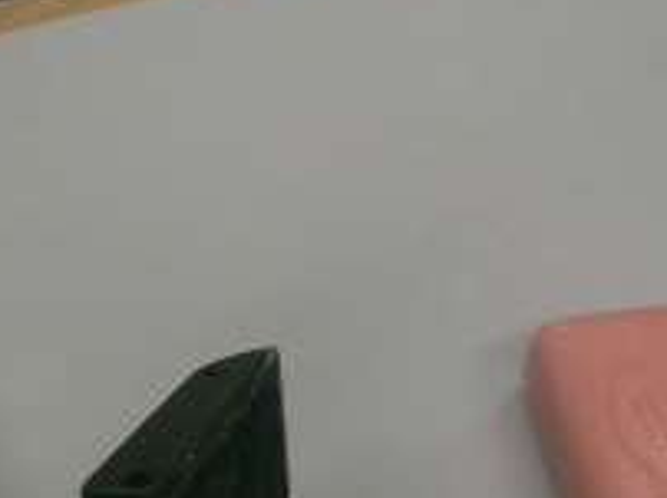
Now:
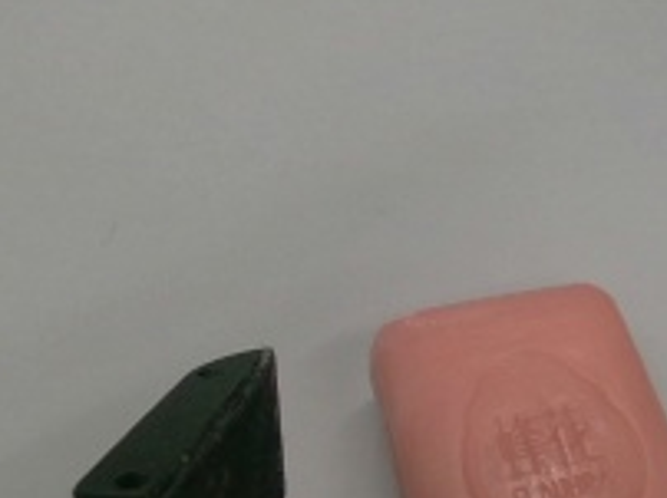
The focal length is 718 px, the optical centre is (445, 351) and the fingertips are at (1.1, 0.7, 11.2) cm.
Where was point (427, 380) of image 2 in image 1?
[577, 364]
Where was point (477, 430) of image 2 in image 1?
[616, 397]
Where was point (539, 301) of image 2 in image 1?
[653, 314]
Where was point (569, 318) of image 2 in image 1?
out of view
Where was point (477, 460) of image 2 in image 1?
[618, 417]
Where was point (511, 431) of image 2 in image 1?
[640, 399]
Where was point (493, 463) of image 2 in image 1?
[629, 419]
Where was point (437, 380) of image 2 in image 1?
[584, 364]
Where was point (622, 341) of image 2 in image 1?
out of view
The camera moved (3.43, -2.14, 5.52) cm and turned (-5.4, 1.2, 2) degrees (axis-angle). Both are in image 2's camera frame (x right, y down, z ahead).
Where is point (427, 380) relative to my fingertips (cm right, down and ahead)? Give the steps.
In image 1: (577, 364)
Lens distortion: small
Corrected for the turn = (577, 364) rotated by (5.4, -1.2, -2) degrees = (561, 292)
Parallax in x = 561 - 427 = 134 px
Pixels from centre = 561 - 445 = 116 px
Depth = (focal length * move right - pixels from centre * move ahead) / parallax = (718 * 3.43 - 116 * 5.52) / 134 = (2462.74 - 640.32) / 134 = 1822.42 / 134 = 13.6 cm
Right of the camera = (x - centre x) * depth / focal length = (427 - 445) * 13.6 / 718 = -0.3 cm
Down from the camera = (y - centre y) * depth / focal length = (380 - 351) * 13.6 / 718 = 0.5 cm
Offset = (right, down, depth) - fingertips = (-0.3, 0.5, 13.6) - (1.1, 0.7, 11.2) = (-1.4, -0.2, 2.4) cm
Between the fingers? no
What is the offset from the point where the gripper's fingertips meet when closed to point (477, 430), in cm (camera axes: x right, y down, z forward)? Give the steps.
In image 1: (616, 397)
Lens distortion: small
Corrected for the turn = (616, 397) rotated by (5.4, -1.2, -2) degrees = (600, 324)
Parallax in x = 600 - 477 = 123 px
Pixels from centre = 600 - 445 = 155 px
Depth = (focal length * move right - pixels from centre * move ahead) / parallax = (718 * 3.43 - 155 * 5.52) / 123 = (2462.74 - 855.6) / 123 = 1607.14 / 123 = 13.1 cm
Right of the camera = (x - centre x) * depth / focal length = (477 - 445) * 13.1 / 718 = 0.6 cm
Down from the camera = (y - centre y) * depth / focal length = (430 - 351) * 13.1 / 718 = 1.4 cm
Offset = (right, down, depth) - fingertips = (0.6, 1.4, 13.1) - (1.1, 0.7, 11.2) = (-0.5, 0.7, 1.9) cm
Between the fingers? maybe
